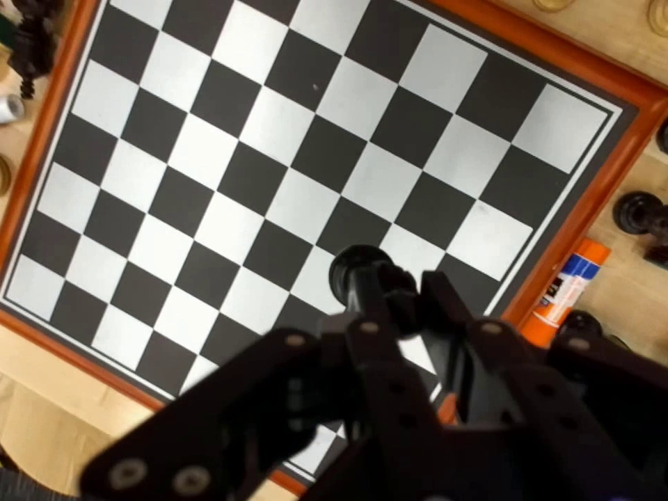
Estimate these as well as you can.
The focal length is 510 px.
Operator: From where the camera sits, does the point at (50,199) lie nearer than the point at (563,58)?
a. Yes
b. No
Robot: b
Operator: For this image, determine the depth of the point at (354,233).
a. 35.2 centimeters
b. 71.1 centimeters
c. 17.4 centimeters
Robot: a
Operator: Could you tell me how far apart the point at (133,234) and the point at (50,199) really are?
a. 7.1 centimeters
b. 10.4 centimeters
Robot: a
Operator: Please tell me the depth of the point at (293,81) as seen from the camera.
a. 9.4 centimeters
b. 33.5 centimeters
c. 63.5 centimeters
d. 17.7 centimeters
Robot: b
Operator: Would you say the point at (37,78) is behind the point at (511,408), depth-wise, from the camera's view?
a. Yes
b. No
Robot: a
